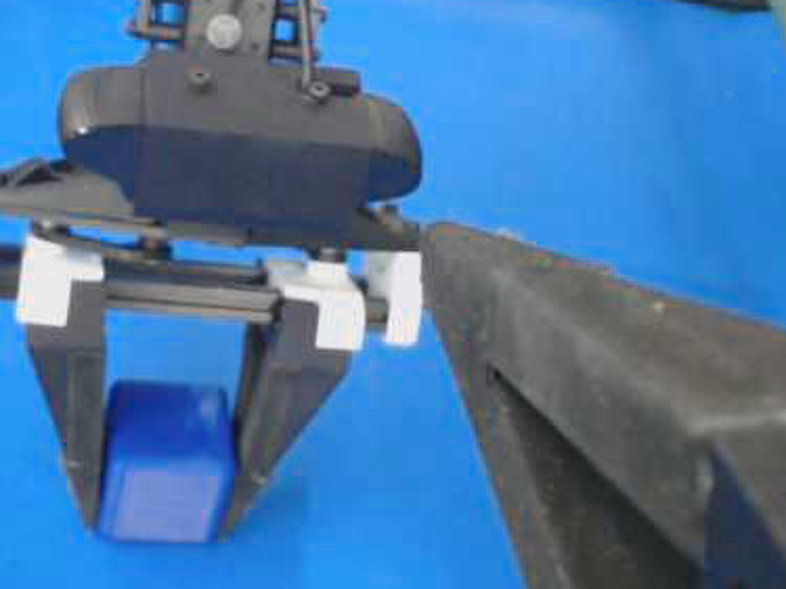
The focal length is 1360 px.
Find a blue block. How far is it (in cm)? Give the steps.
Position in the image: (172, 434)
Opposite edges: (164, 541), (176, 384)
Size in pixels = sqrt((176 - 164)^2 + (541 - 384)^2) = 157 px
Real size: about 5.3 cm
Distance from the camera = focal length * real size / size in pixels = 1360 * 5.3 / 157 = 45.9 cm
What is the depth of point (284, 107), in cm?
33.5
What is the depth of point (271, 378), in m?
0.390
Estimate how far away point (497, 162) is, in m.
0.670
